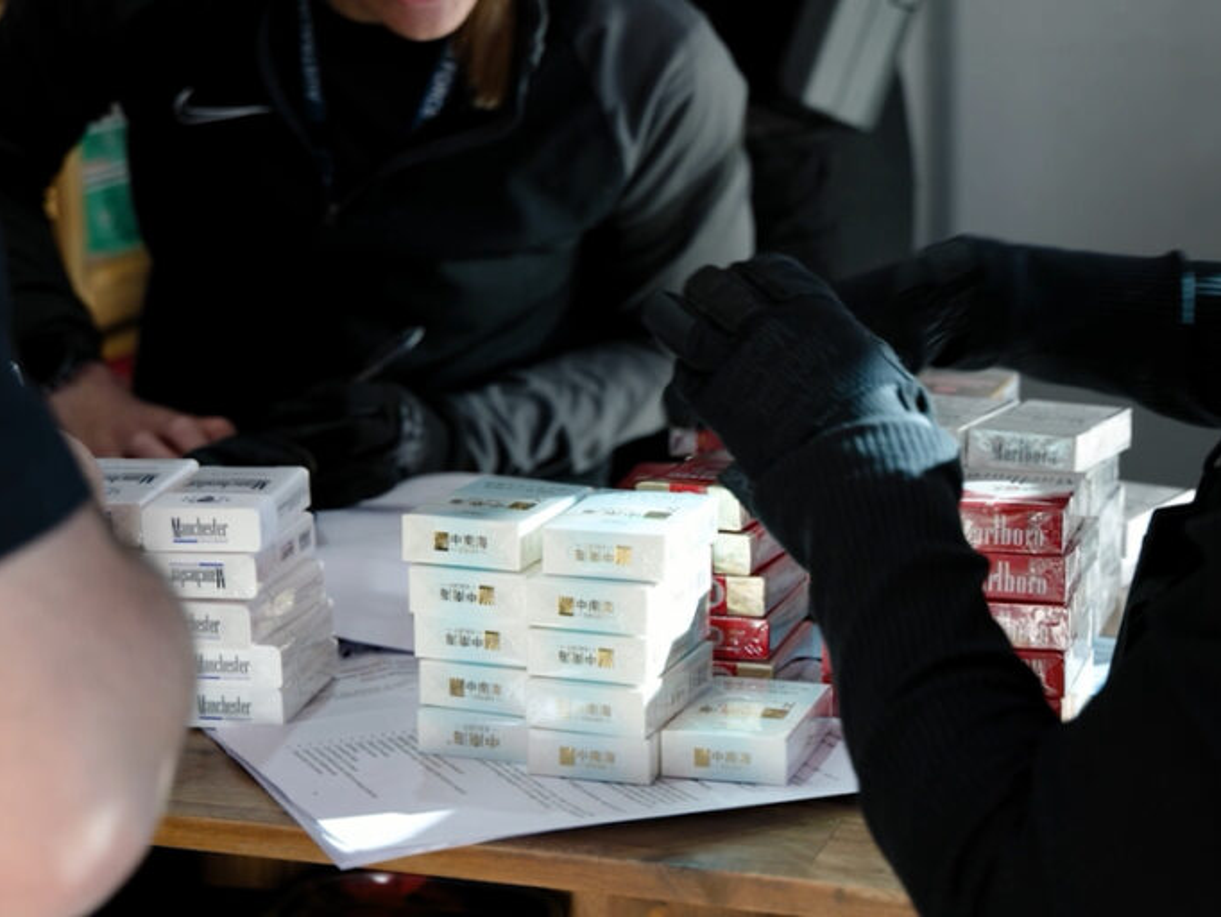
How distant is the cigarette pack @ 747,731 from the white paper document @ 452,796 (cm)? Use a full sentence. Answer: The straight-line distance between the white paper document @ 452,796 and the cigarette pack @ 747,731 is 12.2 centimetres.
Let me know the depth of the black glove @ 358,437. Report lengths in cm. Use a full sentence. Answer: The distance from the camera to the black glove @ 358,437 is 152.0 centimetres.
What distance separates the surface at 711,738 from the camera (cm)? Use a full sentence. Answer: Measured from the camera, the surface at 711,738 is 119.6 centimetres away.
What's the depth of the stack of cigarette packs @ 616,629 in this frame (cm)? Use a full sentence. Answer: The distance from the camera to the stack of cigarette packs @ 616,629 comes out to 119.1 centimetres.
